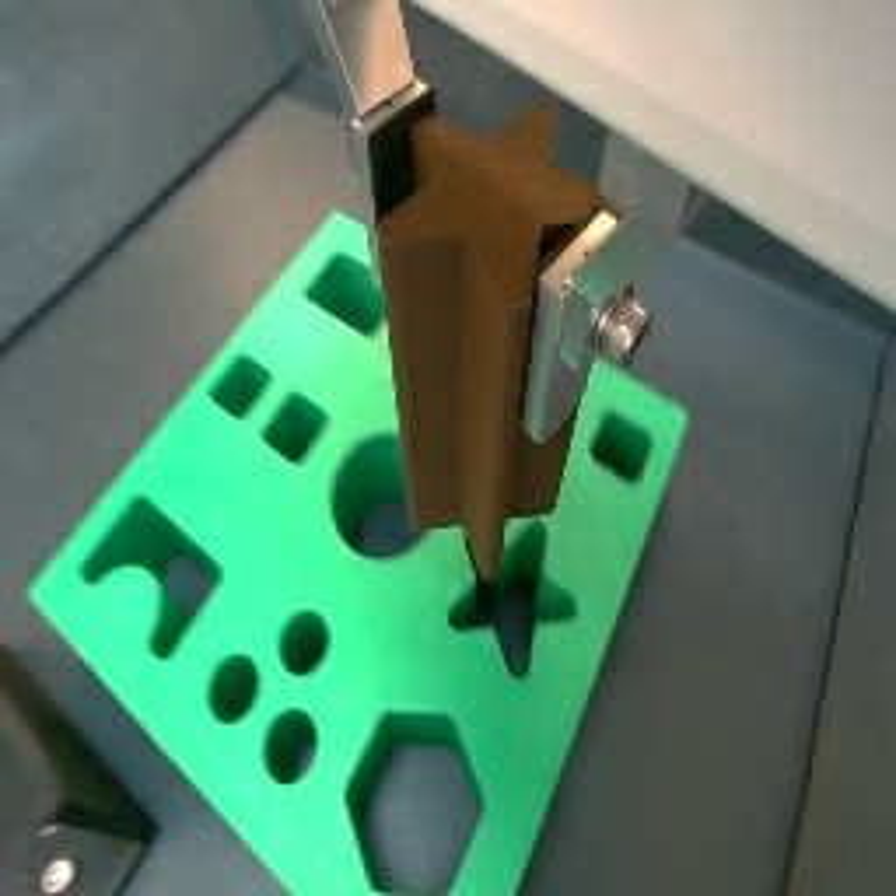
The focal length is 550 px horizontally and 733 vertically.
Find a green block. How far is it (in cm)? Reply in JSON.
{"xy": [225, 593], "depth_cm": 24.3}
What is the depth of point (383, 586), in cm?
24.3
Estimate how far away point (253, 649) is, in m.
0.232
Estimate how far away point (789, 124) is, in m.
0.060
